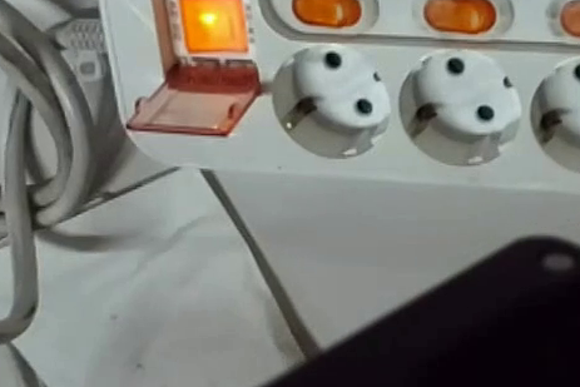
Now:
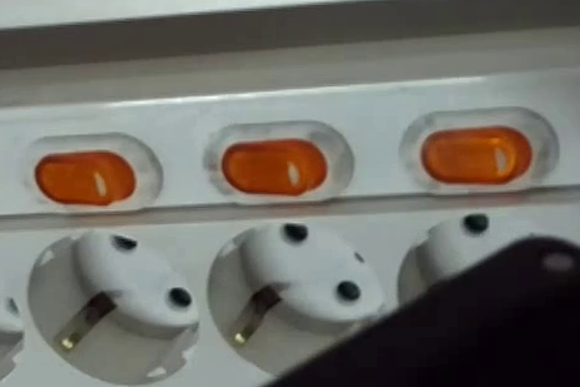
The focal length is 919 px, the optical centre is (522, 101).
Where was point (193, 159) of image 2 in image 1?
[540, 8]
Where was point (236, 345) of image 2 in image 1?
[540, 144]
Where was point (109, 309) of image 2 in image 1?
[432, 116]
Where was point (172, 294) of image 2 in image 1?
[479, 110]
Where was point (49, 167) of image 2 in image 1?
[436, 3]
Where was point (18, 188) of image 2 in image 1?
[407, 17]
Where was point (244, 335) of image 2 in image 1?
[542, 139]
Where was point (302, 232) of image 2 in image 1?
out of view
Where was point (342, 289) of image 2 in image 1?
out of view
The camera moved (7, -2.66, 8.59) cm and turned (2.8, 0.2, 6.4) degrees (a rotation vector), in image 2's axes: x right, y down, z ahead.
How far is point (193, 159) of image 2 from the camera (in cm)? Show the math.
In image 1: (540, 8)
Lens distortion: small
Without the rotation = (540, 8) rotated by (-2.8, -0.2, -6.4) degrees = (529, 52)
Shift in x = 529 - 193 = 336 px
Pixels from centre = 529 - 522 = 7 px
Depth = (focal length × move right - pixels from centre × move ahead) / shift = (919 × 7 - 7 × 8.59) / 336 = (6433 - 60.13) / 336 = 6372.87 / 336 = 19.0 cm
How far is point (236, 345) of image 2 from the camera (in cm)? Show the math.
In image 1: (540, 144)
Lens distortion: small
Without the rotation = (540, 144) rotated by (-2.8, -0.2, -6.4) degrees = (544, 187)
Shift in x = 544 - 236 = 308 px
Pixels from centre = 544 - 522 = 22 px
Depth = (focal length × move right - pixels from centre × move ahead) / shift = (919 × 7 - 22 × 8.59) / 308 = (6433 - 188.98) / 308 = 6244.02 / 308 = 20.3 cm
